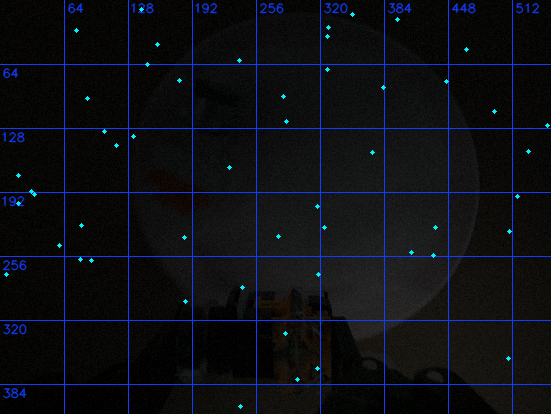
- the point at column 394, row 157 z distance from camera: 0.174 m
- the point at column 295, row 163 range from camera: 0.188 m
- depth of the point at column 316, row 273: 0.210 m
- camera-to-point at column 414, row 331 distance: 0.213 m
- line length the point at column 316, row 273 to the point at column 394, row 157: 0.085 m
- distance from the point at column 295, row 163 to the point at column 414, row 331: 0.133 m
